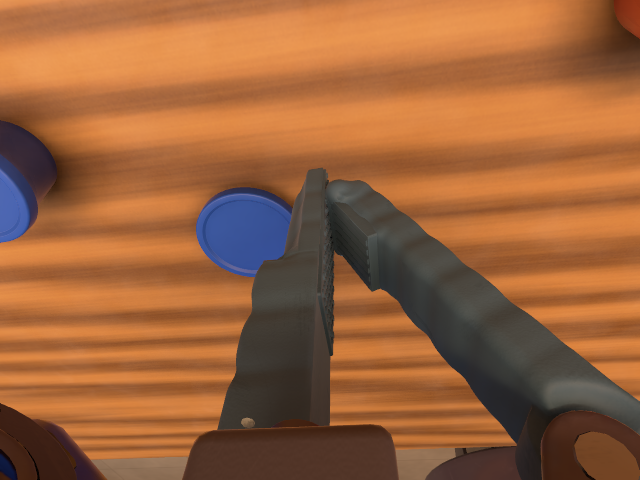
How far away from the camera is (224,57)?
0.217 meters

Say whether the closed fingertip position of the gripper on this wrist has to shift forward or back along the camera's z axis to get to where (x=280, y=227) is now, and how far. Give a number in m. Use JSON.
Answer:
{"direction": "forward", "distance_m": 0.074}

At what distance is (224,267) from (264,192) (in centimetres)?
7.7

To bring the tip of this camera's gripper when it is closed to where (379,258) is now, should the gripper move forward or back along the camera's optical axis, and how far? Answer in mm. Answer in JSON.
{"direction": "back", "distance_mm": 51}

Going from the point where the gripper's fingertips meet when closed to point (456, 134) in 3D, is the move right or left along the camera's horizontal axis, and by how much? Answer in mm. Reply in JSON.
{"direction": "right", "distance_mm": 82}

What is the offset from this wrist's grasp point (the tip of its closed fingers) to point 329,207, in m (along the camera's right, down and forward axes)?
(-0.002, 0.009, -0.030)

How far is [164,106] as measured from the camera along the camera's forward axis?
0.236 m

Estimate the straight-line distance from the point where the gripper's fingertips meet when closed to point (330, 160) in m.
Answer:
0.062

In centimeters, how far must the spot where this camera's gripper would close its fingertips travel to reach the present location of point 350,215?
4.7

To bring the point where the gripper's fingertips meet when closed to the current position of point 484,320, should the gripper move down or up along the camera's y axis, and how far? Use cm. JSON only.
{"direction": "down", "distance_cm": 4.6}

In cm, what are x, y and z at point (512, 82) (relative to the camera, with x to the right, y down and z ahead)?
(11.4, -9.4, 22.1)

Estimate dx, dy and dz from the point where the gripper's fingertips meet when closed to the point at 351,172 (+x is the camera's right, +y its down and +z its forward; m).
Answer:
(0.016, -0.024, 0.059)

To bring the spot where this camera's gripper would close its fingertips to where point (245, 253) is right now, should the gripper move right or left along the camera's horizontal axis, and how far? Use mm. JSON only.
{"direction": "left", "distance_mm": 65}

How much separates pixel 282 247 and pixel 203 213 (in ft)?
0.208

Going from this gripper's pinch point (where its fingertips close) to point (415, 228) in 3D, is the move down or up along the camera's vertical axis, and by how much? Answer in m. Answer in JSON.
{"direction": "down", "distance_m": 0.019}

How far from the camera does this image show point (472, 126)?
0.239m

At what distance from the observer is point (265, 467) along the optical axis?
53mm

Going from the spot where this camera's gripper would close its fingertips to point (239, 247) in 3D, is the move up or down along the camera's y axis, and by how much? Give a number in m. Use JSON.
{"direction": "down", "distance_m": 0.029}

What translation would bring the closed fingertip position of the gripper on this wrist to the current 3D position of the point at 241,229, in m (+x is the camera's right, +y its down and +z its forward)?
(-0.065, 0.016, 0.076)

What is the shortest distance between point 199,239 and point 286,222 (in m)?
0.069
